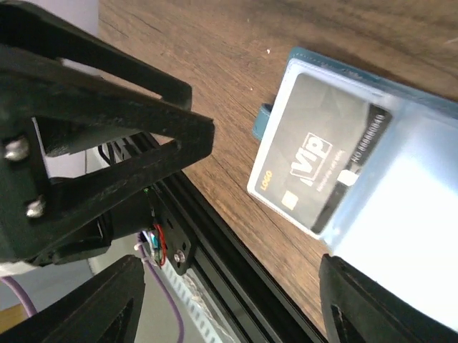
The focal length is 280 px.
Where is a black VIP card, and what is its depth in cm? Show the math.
Location: (322, 128)
Opposite edges: (276, 132), (351, 172)
Apparent size = √((351 − 276)² + (172 − 132)²) = 85 px
Actual size ≈ 5.0 cm
Distance from the camera = focal length × actual size ÷ apparent size = 280 × 5.0 ÷ 85 = 16.5 cm
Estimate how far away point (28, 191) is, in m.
0.083
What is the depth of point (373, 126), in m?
0.137
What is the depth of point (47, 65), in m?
0.073
